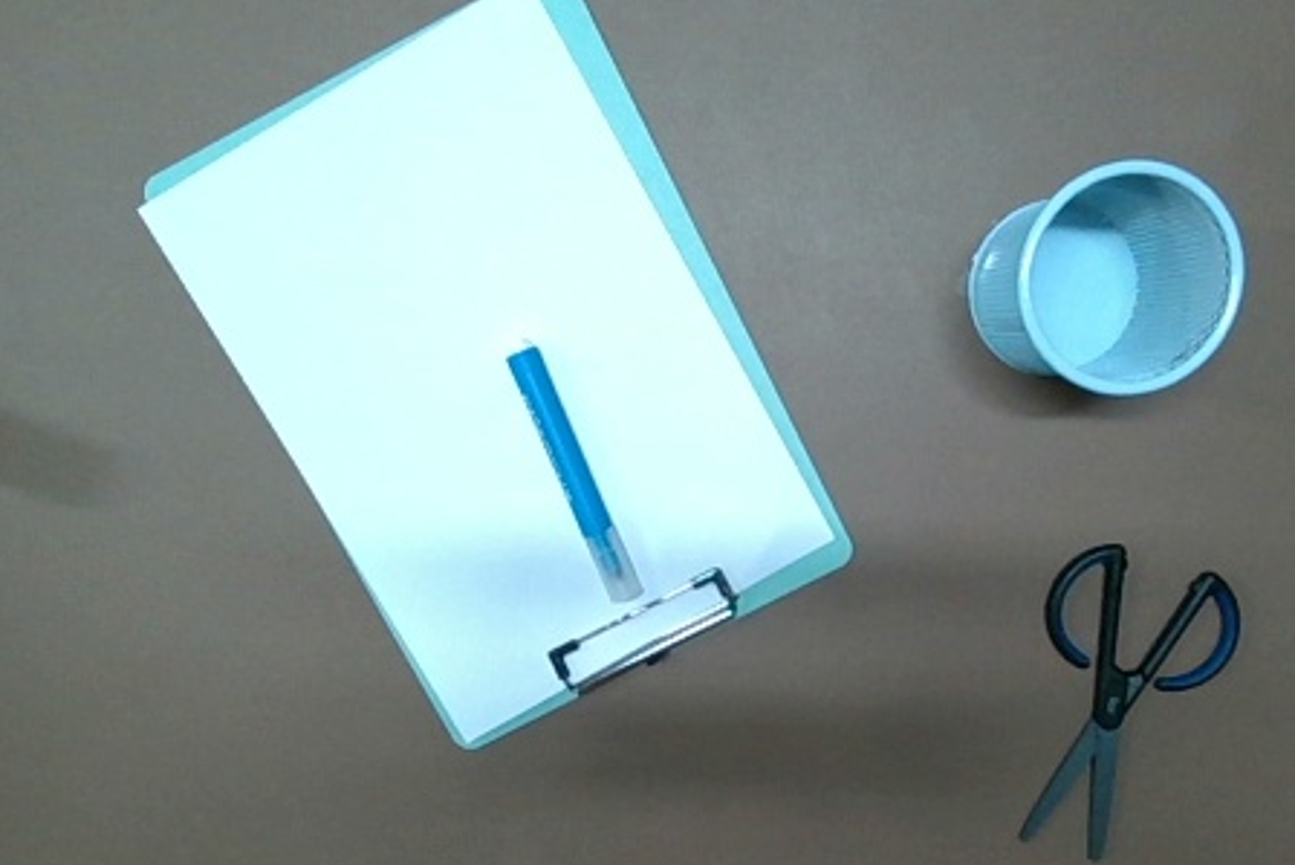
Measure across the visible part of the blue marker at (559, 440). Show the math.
Physical span ≈ 13.0 cm
Edge pixels: (521, 351), (629, 600)
Span in pixels = sqrt((629 - 521)^2 + (600 - 351)^2) = 271 px
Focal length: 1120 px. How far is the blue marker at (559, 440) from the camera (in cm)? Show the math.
Distance = focal length * physical span / span in pixels = 1120 * 13.0 / 271 = 53.7 cm
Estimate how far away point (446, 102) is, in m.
0.512
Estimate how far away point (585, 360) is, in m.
0.532
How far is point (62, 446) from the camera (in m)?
0.537
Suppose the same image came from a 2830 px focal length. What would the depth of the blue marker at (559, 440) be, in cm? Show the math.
Distance = focal length * physical span / span in pixels = 2830 * 13.0 / 271 = 135.8 cm
